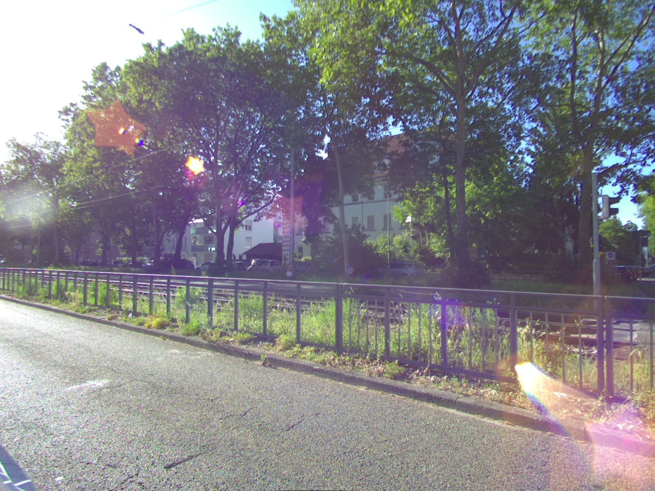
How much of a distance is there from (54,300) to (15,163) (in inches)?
2128

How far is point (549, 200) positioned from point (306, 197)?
27535mm

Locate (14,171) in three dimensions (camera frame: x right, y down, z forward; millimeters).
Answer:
(-42344, -9755, 53898)

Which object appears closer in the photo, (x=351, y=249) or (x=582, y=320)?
(x=582, y=320)

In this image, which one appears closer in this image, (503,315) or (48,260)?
(503,315)

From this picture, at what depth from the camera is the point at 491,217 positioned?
112 ft

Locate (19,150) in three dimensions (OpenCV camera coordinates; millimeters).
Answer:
(-41033, -12323, 52882)

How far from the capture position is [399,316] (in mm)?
11425

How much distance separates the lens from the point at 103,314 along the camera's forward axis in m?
9.39

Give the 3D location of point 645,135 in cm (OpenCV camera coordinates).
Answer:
(1506, -509, 1988)

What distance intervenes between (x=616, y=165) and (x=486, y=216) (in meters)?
14.0

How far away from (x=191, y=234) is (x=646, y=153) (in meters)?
65.3

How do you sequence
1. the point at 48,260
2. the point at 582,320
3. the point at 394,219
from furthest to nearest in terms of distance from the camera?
the point at 48,260
the point at 394,219
the point at 582,320

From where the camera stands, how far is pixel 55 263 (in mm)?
57776

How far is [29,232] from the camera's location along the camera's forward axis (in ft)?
243

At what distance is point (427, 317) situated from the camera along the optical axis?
1093 cm

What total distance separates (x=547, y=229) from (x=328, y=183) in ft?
67.3

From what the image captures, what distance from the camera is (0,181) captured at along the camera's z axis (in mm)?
54123

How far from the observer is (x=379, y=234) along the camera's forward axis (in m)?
47.7

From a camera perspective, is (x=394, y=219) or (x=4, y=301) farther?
(x=394, y=219)

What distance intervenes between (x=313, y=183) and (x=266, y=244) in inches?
1735

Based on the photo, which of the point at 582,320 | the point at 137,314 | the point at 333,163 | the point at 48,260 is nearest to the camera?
the point at 137,314

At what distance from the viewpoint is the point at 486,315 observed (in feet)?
37.4
